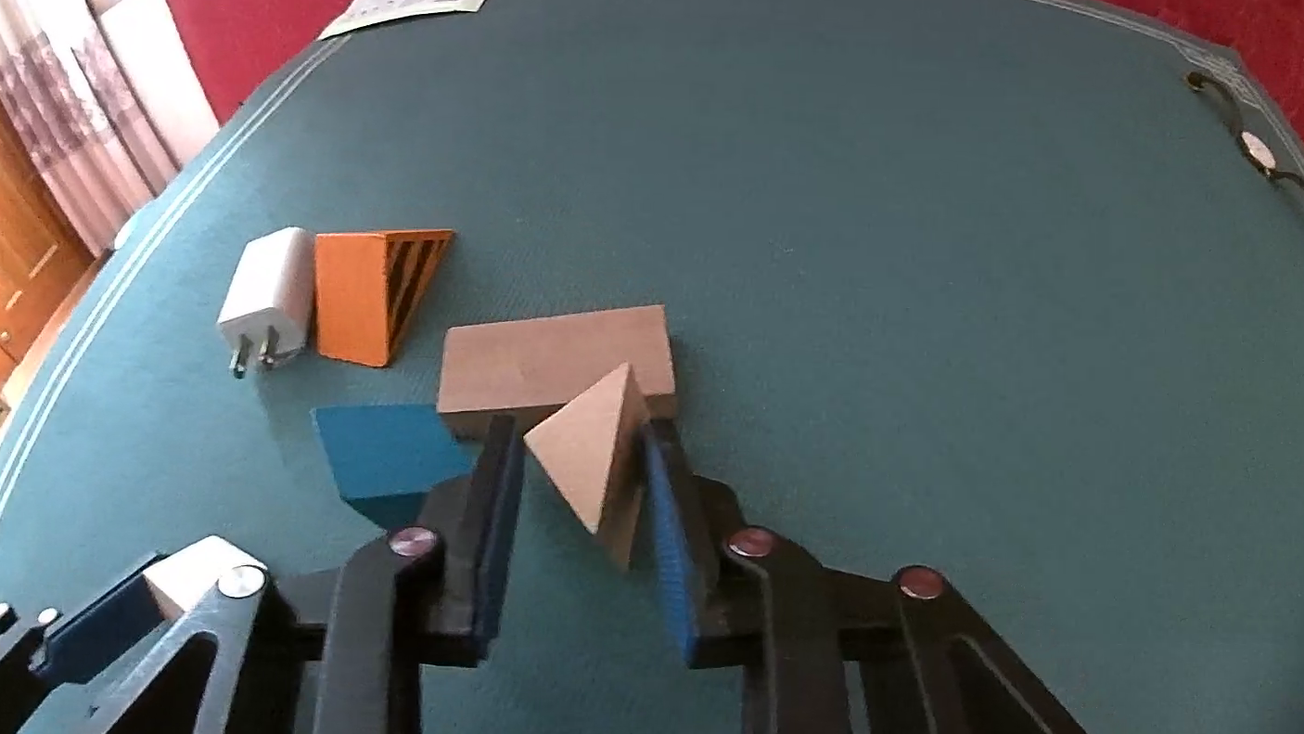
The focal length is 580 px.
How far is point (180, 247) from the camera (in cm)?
24.5
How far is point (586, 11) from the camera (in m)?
0.305
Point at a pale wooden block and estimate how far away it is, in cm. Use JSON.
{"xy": [182, 577], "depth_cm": 11.0}
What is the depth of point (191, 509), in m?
0.146
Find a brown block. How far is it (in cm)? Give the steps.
Pixel: (527, 367)
Opposite edges: (439, 384), (672, 360)
Apparent span = sqrt((672 - 439)^2 + (384 - 360)^2) = 234 px
Physical span: about 5.9 cm
Depth = focal length * physical span / apparent span = 580 * 5.9 / 234 = 14.6 cm
